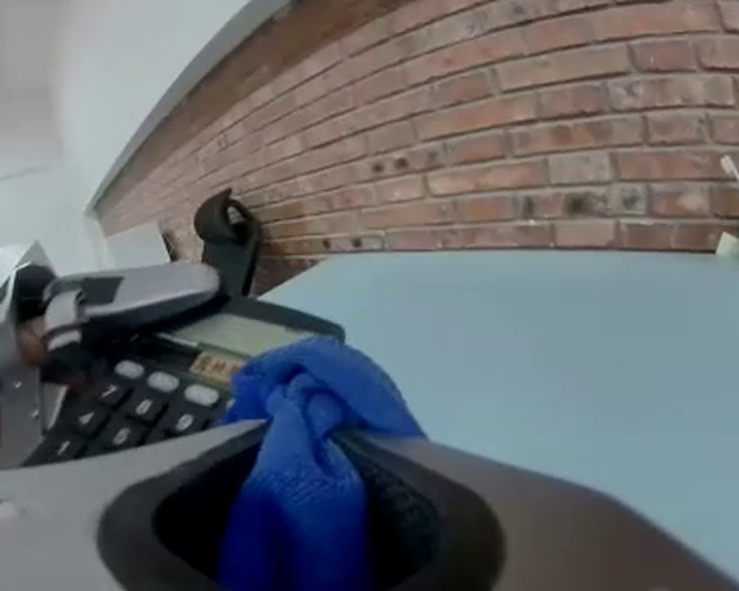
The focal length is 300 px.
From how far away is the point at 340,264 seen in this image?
760 mm

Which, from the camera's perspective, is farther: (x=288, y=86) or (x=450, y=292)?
(x=288, y=86)

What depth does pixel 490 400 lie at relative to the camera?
0.285 meters

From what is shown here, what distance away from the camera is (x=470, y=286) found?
50.9cm

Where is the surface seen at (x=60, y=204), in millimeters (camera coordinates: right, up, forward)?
(-3219, 944, 2107)

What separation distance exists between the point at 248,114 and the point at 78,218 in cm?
308.1

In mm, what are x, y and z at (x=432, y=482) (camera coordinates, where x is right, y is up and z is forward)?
(17, -47, 72)

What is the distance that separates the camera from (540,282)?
46.9 cm

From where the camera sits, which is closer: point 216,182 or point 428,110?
point 428,110

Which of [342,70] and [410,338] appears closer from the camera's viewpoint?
[410,338]

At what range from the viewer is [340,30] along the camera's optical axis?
554 millimetres

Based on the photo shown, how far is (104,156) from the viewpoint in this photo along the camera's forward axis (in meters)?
1.241

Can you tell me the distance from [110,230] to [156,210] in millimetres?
1475

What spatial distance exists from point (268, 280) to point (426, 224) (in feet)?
2.173

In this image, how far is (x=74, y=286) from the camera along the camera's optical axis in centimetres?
12.3

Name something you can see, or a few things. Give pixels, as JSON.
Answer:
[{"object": "brick wall", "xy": [628, 102]}, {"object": "bunched blue cloth", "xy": [302, 410]}]

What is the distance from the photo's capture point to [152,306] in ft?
0.442

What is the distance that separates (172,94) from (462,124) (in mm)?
968
